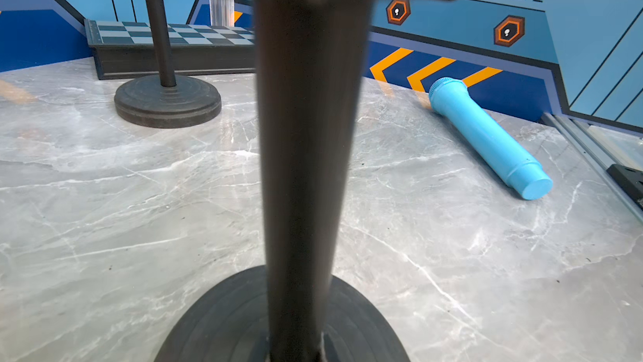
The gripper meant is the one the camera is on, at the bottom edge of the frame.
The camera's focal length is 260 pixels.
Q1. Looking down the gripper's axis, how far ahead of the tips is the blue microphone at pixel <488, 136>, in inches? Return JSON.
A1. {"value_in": 9.2}

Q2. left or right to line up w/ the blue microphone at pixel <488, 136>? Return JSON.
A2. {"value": "right"}

